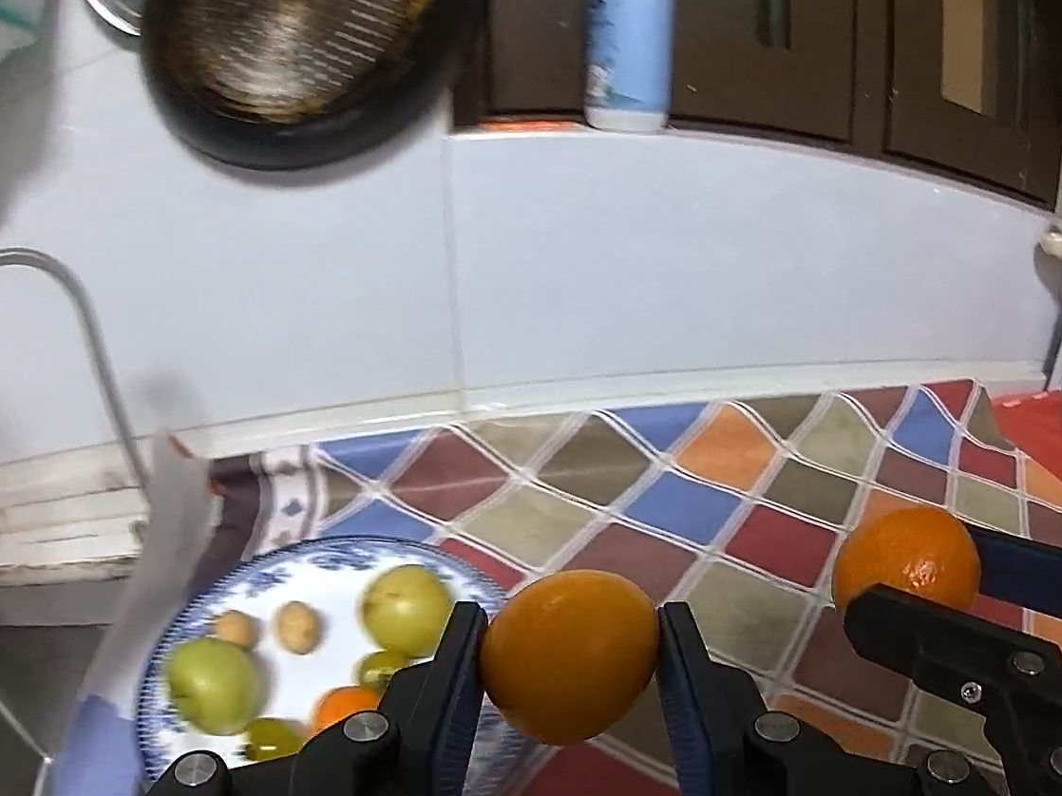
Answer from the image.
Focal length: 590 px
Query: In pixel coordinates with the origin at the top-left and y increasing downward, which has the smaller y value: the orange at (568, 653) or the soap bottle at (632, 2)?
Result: the soap bottle
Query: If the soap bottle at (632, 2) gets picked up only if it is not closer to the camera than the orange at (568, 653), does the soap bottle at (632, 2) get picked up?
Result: yes
